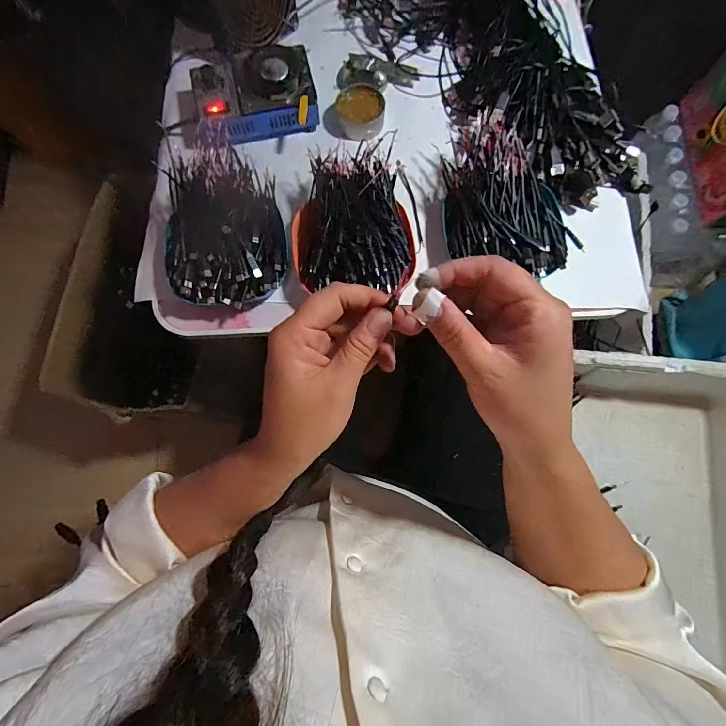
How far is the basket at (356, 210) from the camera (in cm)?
43.0
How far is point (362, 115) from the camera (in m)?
0.477
